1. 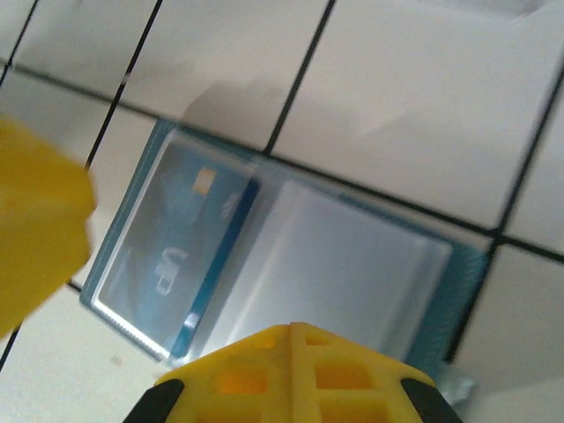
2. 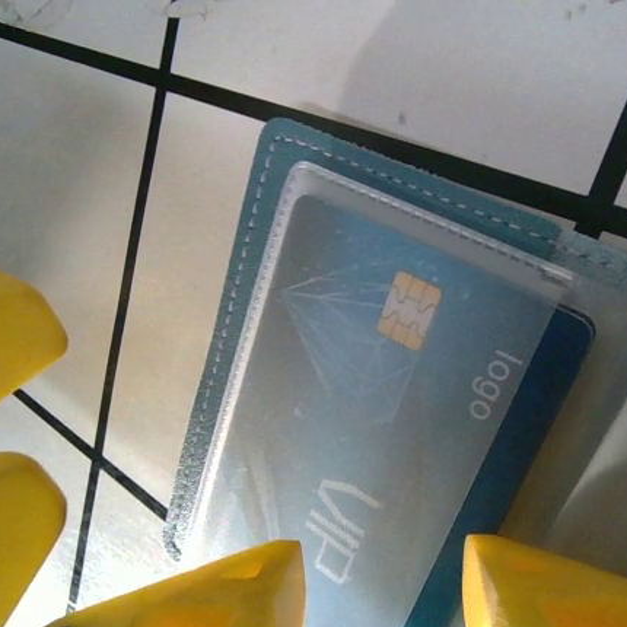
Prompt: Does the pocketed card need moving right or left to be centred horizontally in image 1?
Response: Right.

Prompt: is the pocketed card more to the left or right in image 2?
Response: Right.

